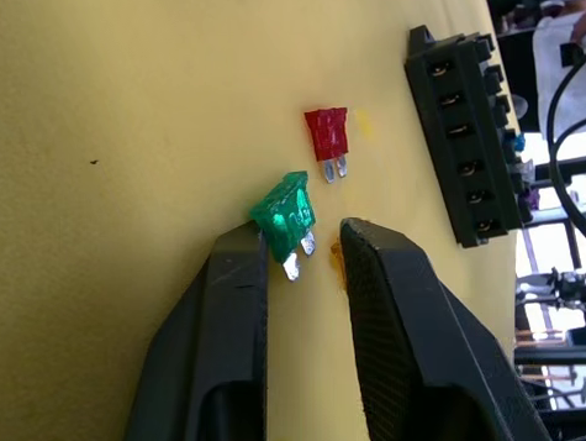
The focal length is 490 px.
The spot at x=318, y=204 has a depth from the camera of 12.8 cm.
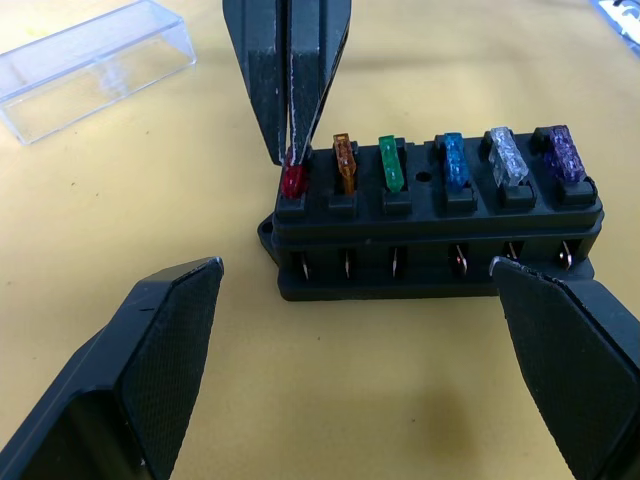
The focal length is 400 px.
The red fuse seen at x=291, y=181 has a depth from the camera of 11.2 cm.
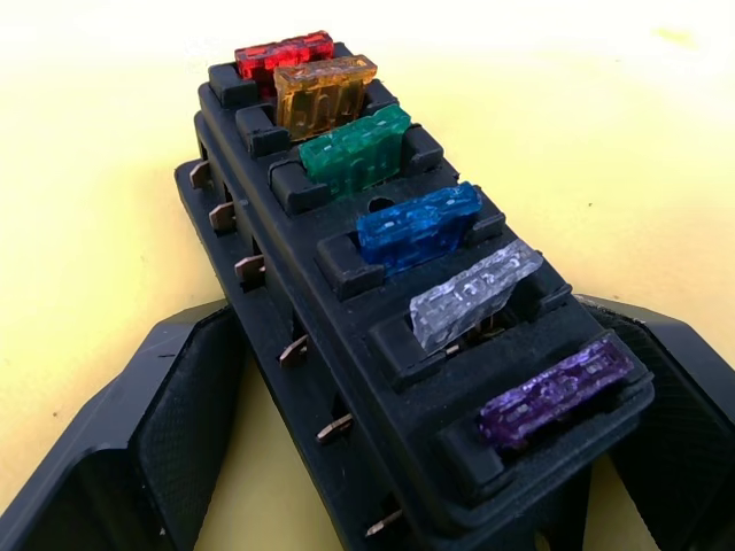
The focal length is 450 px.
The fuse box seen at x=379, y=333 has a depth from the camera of 6.8 cm.
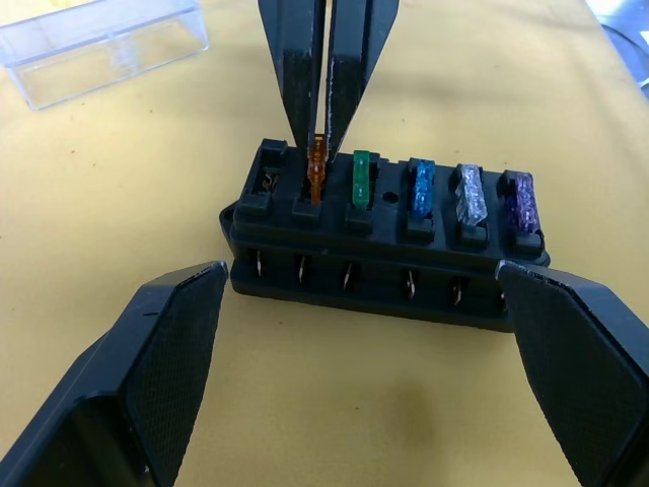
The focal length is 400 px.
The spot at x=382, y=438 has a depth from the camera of 10.7 cm.
